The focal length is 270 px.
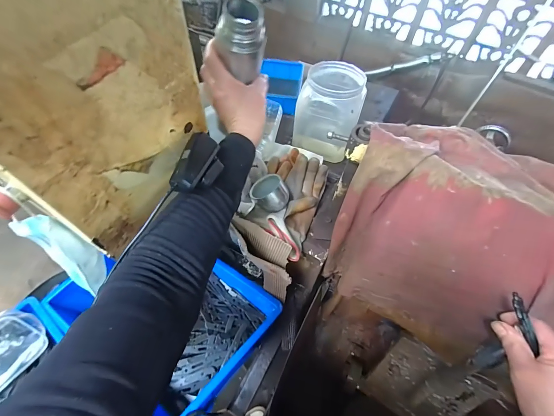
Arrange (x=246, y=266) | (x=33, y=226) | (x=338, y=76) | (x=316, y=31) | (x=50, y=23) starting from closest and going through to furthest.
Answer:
(x=50, y=23) → (x=33, y=226) → (x=338, y=76) → (x=246, y=266) → (x=316, y=31)

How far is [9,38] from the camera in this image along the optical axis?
0.162 meters

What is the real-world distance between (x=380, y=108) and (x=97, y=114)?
29.40 inches

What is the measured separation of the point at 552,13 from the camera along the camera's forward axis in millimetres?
1446

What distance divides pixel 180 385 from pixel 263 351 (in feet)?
0.605

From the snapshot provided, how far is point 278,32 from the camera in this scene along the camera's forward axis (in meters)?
2.347

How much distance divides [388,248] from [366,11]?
214.4 cm

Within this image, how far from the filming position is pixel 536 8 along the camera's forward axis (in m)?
1.465

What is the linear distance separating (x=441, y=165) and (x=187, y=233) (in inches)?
13.10

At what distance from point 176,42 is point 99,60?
0.083 m

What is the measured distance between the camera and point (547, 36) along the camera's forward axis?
1.532m

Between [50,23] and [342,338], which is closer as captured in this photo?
[50,23]

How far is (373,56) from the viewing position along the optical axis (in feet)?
6.696

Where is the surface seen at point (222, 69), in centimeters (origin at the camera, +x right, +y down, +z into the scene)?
(-7.4, -18.9, 37.3)

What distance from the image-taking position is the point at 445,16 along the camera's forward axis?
1.707 metres

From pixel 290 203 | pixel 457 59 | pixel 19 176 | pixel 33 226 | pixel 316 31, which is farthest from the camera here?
pixel 316 31

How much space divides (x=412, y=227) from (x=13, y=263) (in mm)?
2029

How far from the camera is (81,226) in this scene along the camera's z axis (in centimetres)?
27.2

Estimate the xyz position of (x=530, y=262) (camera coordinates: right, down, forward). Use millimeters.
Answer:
(311, 67, 335)

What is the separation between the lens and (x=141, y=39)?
0.234 meters

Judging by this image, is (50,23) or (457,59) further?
(457,59)

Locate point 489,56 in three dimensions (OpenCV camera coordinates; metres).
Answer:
(1.304, -0.931, 1.678)

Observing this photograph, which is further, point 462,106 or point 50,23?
point 462,106
